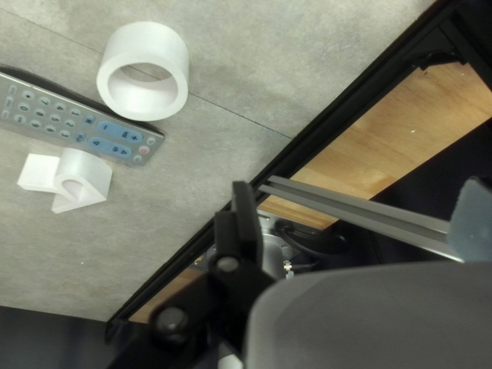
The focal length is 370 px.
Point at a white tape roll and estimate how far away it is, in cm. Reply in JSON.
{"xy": [143, 42], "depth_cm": 25.3}
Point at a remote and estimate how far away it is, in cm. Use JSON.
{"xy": [42, 112], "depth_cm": 30.3}
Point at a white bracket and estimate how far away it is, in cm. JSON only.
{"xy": [72, 174], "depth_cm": 34.4}
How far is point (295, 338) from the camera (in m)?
0.073
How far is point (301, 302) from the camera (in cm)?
7.9
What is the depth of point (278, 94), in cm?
32.7
